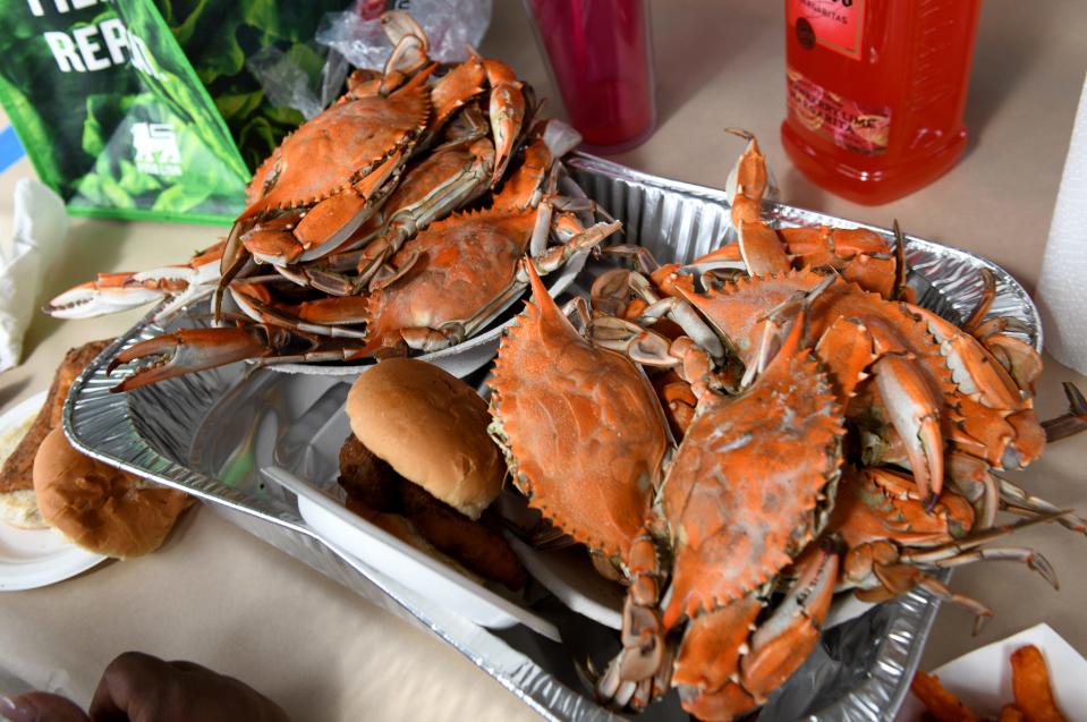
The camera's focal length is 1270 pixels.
how long is the orange crab shell at column 577, row 429 actually, not in the image
Report lengths in cm. Reply in plain English.
Answer: Looks like 13.8 centimeters.
Find the distance between the fried chicken patty at column 430, row 515 and the white plate at column 406, row 561. Report lengths in cm. Reply in plain English.
Answer: Straight line: 4.9 centimeters.
